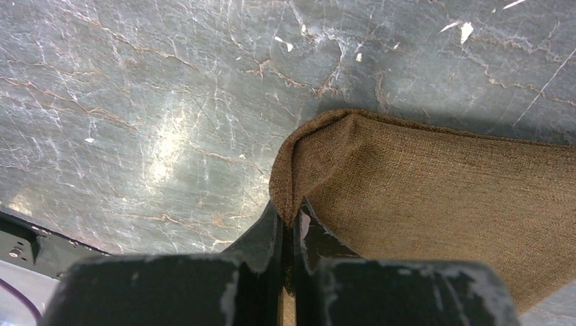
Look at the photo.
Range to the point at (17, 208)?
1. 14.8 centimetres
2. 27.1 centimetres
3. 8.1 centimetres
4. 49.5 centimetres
2
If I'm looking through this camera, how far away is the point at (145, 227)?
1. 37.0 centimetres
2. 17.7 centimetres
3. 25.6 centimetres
3
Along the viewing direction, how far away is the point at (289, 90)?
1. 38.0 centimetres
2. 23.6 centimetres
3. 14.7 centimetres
3
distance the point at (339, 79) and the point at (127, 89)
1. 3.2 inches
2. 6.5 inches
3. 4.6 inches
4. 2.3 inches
3
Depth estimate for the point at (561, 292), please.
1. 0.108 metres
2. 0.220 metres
2
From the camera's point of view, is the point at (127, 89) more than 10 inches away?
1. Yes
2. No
2
